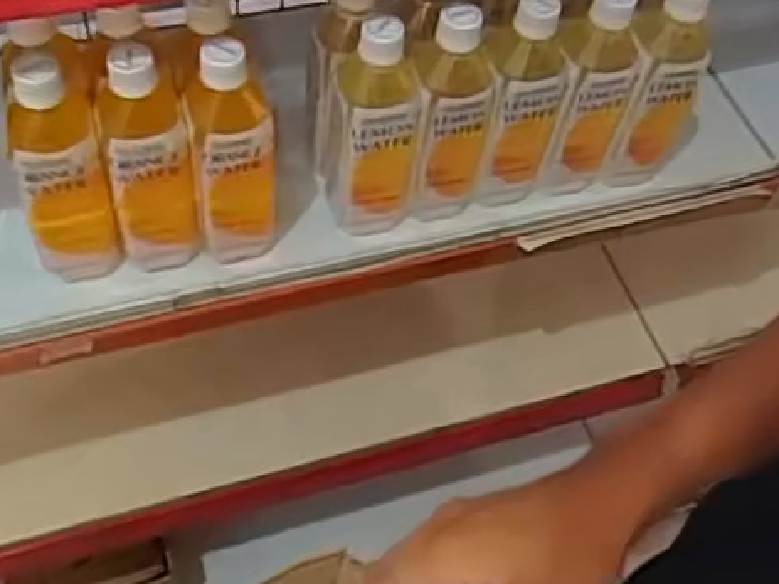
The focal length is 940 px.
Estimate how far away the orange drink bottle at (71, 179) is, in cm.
68.7
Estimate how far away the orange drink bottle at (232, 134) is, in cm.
70.8
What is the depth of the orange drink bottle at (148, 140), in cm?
69.5
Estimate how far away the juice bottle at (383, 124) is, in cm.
72.6
